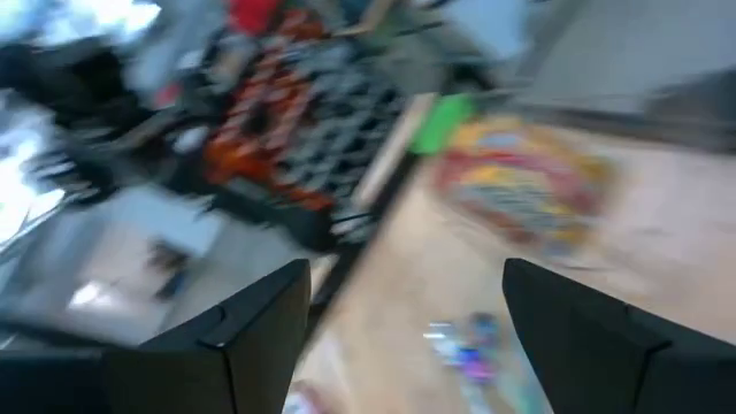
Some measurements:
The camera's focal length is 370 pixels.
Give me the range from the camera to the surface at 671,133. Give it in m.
Looks like 0.343 m.

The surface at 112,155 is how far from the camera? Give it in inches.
About 13.1 in from the camera.

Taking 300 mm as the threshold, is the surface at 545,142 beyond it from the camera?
yes

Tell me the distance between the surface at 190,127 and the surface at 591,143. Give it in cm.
Just about 45.4 cm.

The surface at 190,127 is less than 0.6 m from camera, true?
yes

